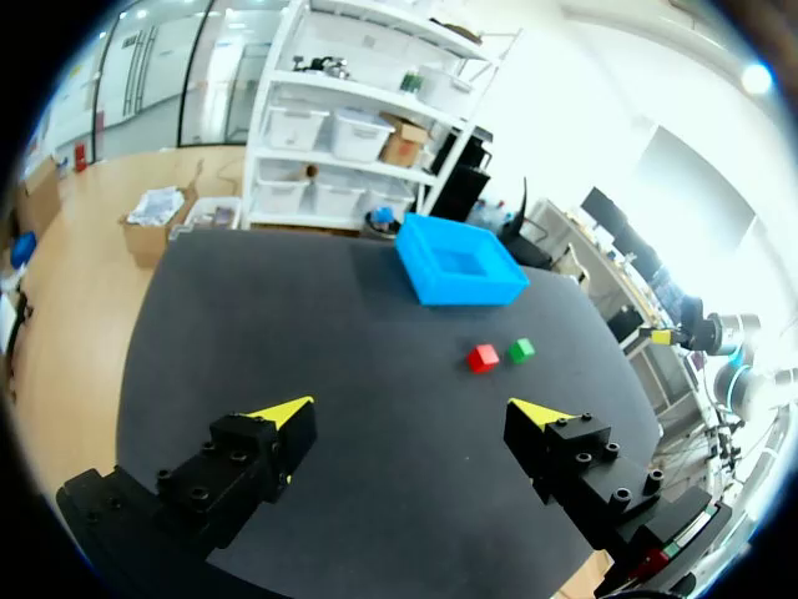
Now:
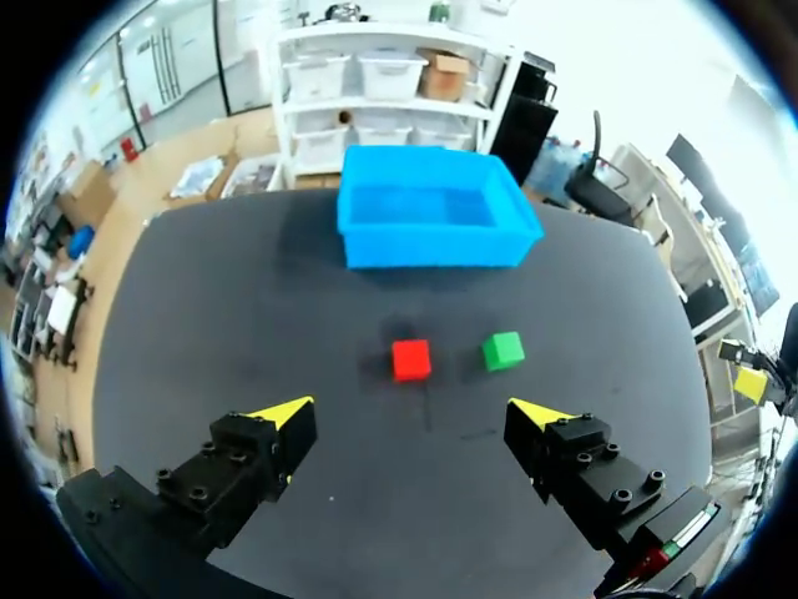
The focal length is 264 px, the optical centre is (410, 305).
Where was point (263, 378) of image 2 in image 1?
[394, 382]
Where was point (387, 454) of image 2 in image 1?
[487, 417]
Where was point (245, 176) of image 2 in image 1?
[202, 215]
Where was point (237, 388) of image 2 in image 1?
[373, 394]
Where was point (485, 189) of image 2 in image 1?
[478, 251]
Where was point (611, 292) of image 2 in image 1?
[559, 316]
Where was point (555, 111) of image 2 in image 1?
[488, 177]
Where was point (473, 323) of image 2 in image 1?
[498, 337]
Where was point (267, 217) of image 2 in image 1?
[336, 257]
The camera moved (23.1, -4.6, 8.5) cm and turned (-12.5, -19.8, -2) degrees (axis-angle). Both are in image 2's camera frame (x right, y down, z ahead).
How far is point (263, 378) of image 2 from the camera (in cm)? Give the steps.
Same point in image 1: (394, 382)
Lens distortion: too large to triangulate
Depth ~ 22.3 cm
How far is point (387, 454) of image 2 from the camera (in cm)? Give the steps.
Same point in image 1: (487, 417)
Lens distortion: too large to triangulate
Depth ~ 21.1 cm
